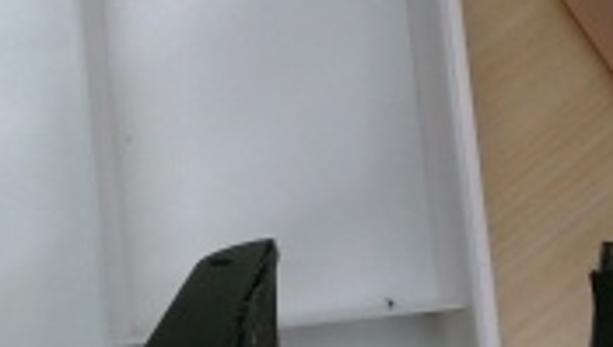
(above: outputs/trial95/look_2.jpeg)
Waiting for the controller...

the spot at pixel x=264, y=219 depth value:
18.3 cm.
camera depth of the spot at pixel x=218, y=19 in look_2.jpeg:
19.1 cm.
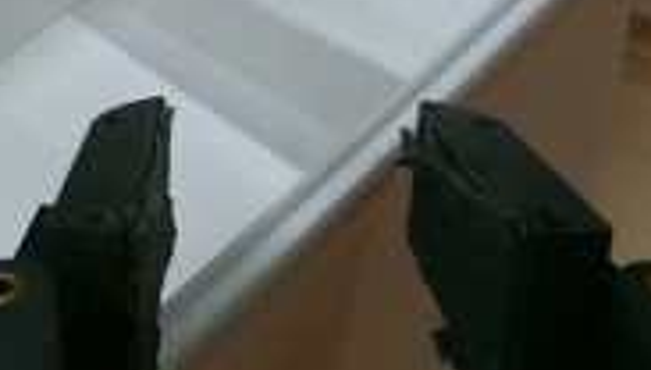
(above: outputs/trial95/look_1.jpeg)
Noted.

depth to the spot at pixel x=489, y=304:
7.8 cm.
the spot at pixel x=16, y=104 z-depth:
18.5 cm.
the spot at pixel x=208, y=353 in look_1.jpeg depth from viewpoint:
8.9 cm.
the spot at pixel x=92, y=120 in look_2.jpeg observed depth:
18.0 cm.
